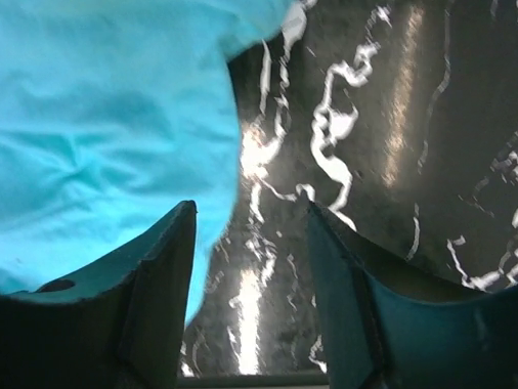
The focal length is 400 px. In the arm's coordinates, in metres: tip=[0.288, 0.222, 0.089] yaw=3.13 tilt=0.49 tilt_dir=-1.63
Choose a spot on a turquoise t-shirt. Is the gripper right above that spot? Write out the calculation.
Turquoise t-shirt: at (82, 32)
Where the gripper would land: (247, 142)
Gap right in the picture ≈ -0.066 m
Gap up in the picture ≈ 0.061 m
Picture right, in the arm's axes = (cos(yaw), sin(yaw)) = (cos(3.13), sin(3.13)) = (-1.000, 0.012)
Picture up, in the arm's axes = (-sin(yaw), cos(yaw)) = (-0.012, -1.000)
Move = gap right × picture right + gap up × picture up = -0.066 × (-1.000, 0.012) + 0.061 × (-0.012, -1.000) = (0.065, -0.062) m
New position = tip + move = (0.288, 0.222) + (0.065, -0.062) = (0.353, 0.160) m
Length of the move = √(0.065² + (-0.062)²) = 0.090 m
Lined up (within 0.02 m)? 0.090 ≥ 0.02, so no
